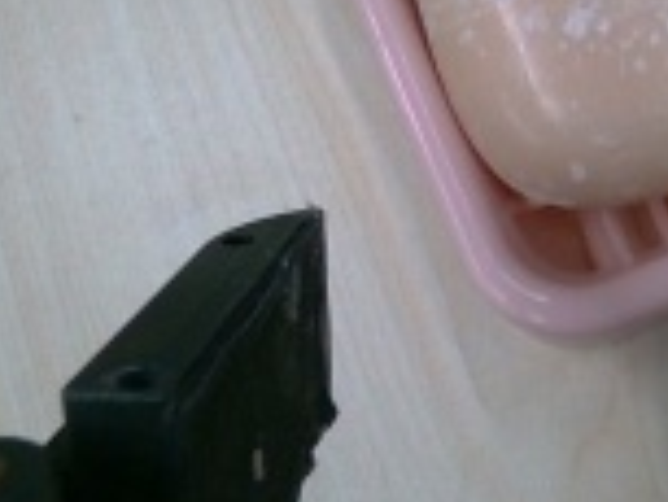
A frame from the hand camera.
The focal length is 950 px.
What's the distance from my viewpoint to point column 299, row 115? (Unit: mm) approx. 197 mm
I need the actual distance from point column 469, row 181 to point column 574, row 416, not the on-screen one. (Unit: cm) approx. 5.3 cm
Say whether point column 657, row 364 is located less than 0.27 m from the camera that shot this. yes
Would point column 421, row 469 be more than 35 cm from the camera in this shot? no
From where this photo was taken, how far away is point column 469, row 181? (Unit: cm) approx. 15.3 cm
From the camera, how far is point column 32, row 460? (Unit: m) approx. 0.073 m
